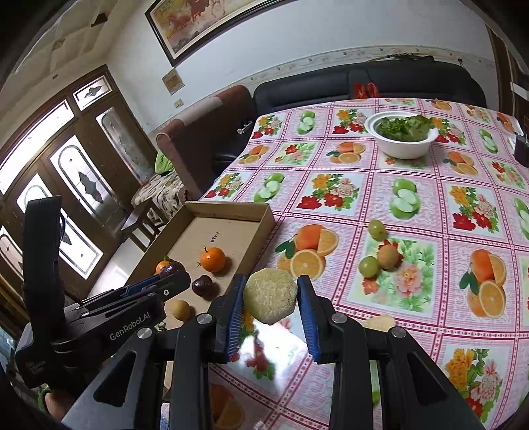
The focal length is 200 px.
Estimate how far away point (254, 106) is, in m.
1.55
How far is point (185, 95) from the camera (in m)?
1.91
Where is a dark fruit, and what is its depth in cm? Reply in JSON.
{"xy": [202, 285], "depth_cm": 24.6}
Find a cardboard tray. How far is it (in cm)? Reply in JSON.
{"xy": [239, 229], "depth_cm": 33.3}
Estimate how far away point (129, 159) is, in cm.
246.8
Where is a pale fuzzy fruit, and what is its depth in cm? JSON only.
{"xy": [270, 290], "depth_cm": 10.7}
